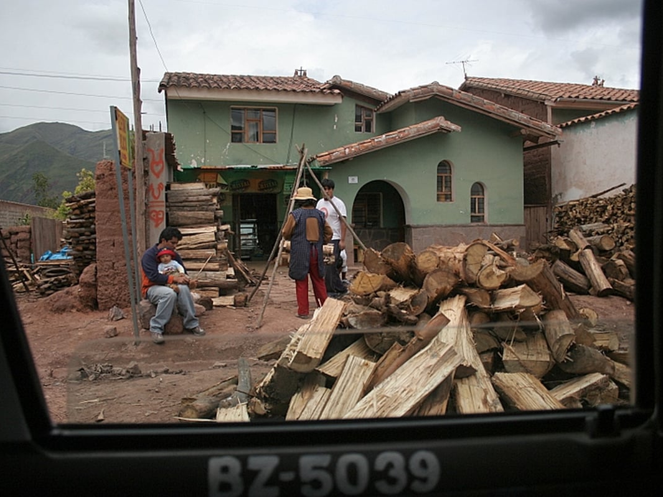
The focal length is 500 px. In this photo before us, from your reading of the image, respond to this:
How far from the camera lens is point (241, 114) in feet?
55.8

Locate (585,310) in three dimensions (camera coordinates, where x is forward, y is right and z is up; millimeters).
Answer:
(5858, 2969, -720)

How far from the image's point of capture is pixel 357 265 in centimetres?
1506

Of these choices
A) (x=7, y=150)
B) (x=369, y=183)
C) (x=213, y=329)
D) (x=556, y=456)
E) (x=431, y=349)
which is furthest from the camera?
(x=369, y=183)

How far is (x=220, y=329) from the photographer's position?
7.23 metres

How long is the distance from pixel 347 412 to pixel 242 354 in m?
0.73

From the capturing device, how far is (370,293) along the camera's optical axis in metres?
5.31

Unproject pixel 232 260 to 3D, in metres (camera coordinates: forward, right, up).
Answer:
(10.43, -2.06, -0.26)

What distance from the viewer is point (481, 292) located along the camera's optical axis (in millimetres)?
4705

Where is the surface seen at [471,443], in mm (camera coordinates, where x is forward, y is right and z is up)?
(1164, 325, -452)

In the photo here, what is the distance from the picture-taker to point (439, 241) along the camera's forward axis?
16260mm

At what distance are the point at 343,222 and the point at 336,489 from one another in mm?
7901

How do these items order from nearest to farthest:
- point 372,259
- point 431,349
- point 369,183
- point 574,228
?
point 431,349, point 372,259, point 574,228, point 369,183

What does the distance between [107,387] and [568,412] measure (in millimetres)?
2679

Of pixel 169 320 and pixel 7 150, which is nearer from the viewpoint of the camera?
pixel 7 150

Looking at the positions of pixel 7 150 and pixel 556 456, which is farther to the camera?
pixel 7 150

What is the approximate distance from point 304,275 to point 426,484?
21.2ft

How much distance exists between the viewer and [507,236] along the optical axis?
16740 millimetres

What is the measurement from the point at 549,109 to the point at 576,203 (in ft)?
20.0

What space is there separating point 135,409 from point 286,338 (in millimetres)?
1104

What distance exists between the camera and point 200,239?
871cm

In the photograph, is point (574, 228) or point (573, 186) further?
point (573, 186)

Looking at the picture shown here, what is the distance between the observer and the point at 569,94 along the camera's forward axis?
54.5 ft
